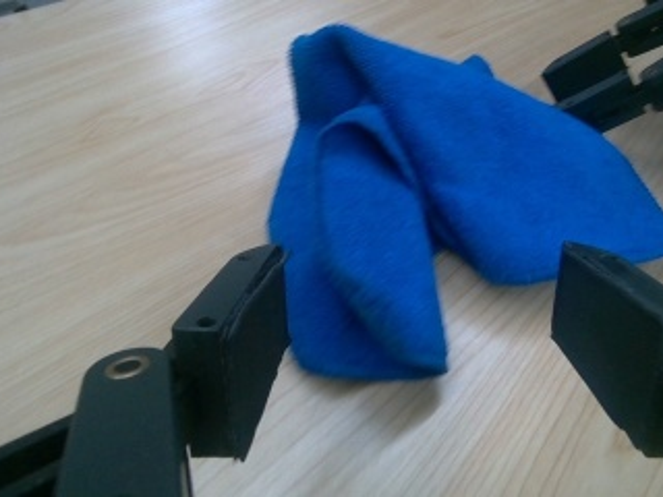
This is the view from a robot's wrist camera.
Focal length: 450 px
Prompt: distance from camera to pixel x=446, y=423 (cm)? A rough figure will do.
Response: approx. 15 centimeters

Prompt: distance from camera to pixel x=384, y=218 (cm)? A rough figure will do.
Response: approx. 17 centimeters

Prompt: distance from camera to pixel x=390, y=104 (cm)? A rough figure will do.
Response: approx. 18 centimeters

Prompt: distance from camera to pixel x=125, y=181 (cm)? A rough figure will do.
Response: approx. 24 centimeters

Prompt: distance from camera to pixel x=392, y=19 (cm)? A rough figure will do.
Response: approx. 34 centimeters

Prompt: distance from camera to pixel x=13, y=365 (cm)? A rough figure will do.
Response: approx. 18 centimeters

